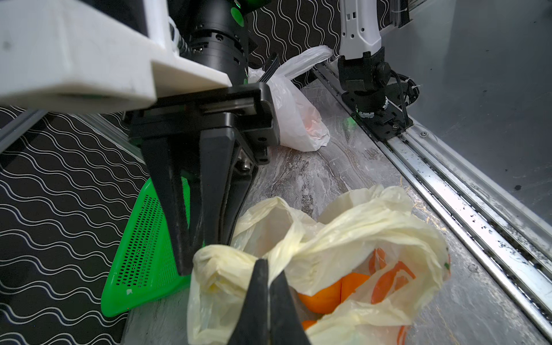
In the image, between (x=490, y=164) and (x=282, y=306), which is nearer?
(x=282, y=306)

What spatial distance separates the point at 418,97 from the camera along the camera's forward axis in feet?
1.401

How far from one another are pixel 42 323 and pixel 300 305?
0.531 meters

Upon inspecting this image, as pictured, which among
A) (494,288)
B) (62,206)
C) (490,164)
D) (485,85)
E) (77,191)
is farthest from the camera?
(77,191)

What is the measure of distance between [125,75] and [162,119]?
0.067m

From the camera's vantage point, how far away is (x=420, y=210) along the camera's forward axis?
0.316m

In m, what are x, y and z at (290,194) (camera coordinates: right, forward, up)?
(0.044, 0.456, -0.068)

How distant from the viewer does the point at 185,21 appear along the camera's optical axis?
5.86 inches

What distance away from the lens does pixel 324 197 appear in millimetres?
411

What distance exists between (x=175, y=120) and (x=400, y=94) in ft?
1.419

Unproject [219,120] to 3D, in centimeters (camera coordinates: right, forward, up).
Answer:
(-3.0, 11.2, 2.3)

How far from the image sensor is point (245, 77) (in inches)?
6.05

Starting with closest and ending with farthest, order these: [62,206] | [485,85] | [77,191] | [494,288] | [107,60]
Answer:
1. [107,60]
2. [494,288]
3. [485,85]
4. [62,206]
5. [77,191]

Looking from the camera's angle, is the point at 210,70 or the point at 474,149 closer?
the point at 210,70

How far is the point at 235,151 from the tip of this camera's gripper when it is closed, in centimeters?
6.5

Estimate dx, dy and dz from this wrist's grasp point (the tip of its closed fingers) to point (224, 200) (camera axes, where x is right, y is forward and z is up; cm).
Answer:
(-2.8, 1.8, 3.0)

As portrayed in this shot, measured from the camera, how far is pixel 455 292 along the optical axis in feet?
0.822

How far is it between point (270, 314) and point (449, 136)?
451 millimetres

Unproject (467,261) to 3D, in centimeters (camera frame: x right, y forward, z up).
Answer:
(26.4, 25.9, -12.4)

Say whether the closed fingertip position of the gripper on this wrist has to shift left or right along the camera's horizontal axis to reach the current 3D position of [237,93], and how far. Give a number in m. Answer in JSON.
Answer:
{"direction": "left", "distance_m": 0.021}

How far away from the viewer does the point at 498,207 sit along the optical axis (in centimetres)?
27.2

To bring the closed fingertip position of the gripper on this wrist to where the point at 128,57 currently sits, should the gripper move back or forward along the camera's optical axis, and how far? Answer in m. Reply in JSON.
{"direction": "back", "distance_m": 0.040}

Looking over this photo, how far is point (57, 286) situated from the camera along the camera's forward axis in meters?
0.435

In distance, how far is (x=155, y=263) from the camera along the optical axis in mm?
530

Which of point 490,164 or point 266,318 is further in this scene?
point 490,164

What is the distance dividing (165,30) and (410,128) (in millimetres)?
462

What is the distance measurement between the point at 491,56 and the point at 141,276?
932 millimetres
